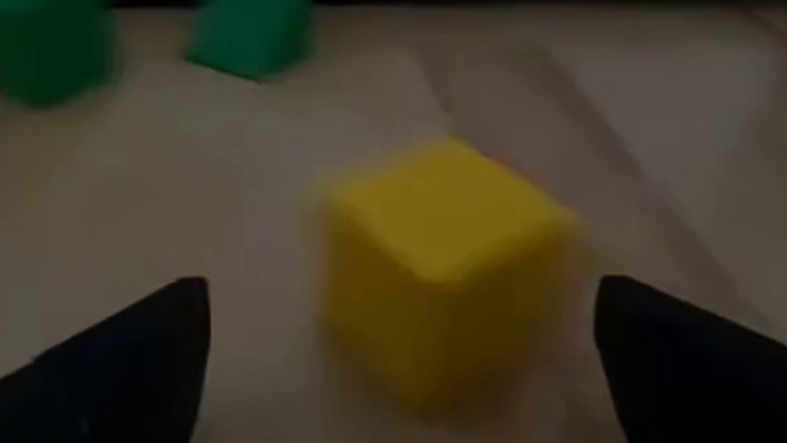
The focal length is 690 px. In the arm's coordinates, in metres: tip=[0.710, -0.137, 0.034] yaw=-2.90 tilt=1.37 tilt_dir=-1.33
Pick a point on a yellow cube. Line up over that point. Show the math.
Yellow cube: at (452, 239)
Going straight down, the gripper lands at: (413, 315)
Offset right in the image ~ 0.004 m
Offset up in the image ~ 0.001 m
Image right, in the arm's axes = (cos(yaw), sin(yaw)) = (cos(-2.90), sin(-2.90)) = (-0.971, -0.239)
Image up, in the arm's axes = (-sin(yaw), cos(yaw)) = (0.239, -0.971)
Move = offset right * image right + offset up * image up = 0.004 * (-0.971, -0.239) + 0.001 * (0.239, -0.971) = (-0.004, -0.002) m
New position = tip + move = (0.710, -0.137) + (-0.004, -0.002) = (0.706, -0.139) m
Length of the move = sqrt((-0.004)**2 + (-0.002)**2) = 0.004 m
Already lined up (within 0.02 m)? 0.004 < 0.02, so yes
